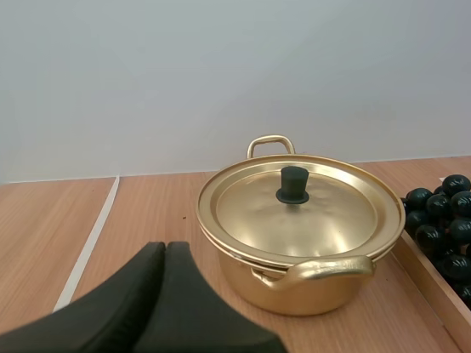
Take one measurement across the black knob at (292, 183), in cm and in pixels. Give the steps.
Physical size ≈ 3.2 cm
Edge pixels: (292, 166), (292, 203)
Apparent size = 203 - 166 = 37 px
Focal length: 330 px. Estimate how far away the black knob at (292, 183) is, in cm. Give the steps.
Depth = focal length × physical size / apparent size = 330 × 3.2 / 37 = 28.5 cm
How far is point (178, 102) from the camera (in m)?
0.458
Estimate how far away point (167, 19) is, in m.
0.403
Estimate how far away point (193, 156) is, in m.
0.500
